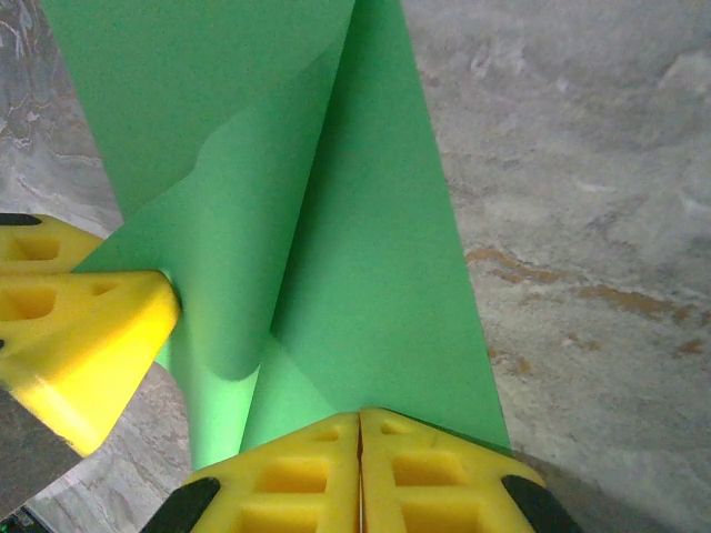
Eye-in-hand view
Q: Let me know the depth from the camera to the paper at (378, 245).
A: 0.077 m or so.
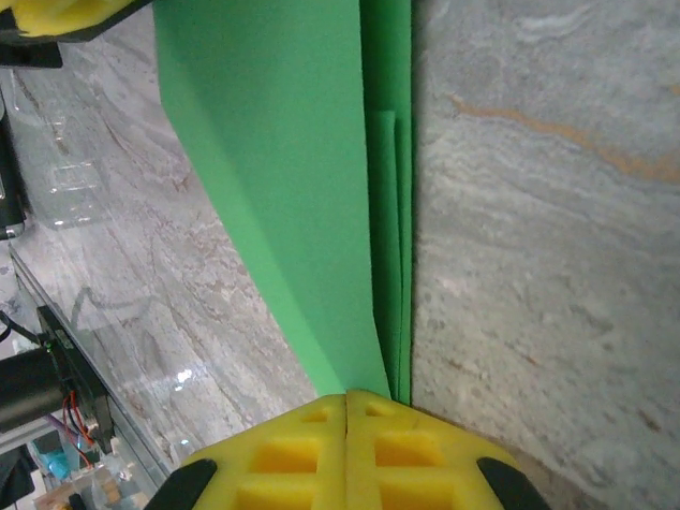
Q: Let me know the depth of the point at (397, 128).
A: 0.069 m or so.
